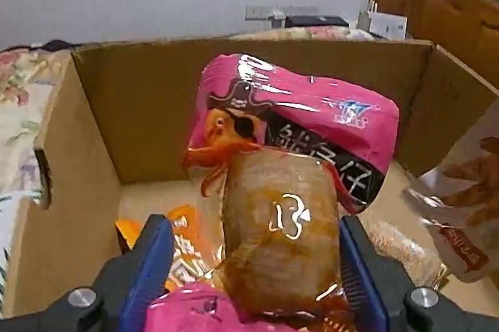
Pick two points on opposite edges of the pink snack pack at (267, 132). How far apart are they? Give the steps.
Actual span ≈ 7.3 cm
Opposite edges: (194, 117), (391, 158)
Apparent span = √((391 - 194)² + (158 - 117)²) = 201 px
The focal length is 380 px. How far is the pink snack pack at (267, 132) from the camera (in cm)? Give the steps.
Depth = focal length · actual span / apparent span = 380 · 7.3 / 201 = 13.8 cm
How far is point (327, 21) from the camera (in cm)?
205.8
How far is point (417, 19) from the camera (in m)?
1.77
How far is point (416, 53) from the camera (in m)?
0.31
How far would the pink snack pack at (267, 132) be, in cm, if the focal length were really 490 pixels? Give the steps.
Depth = focal length · actual span / apparent span = 490 · 7.3 / 201 = 17.8 cm
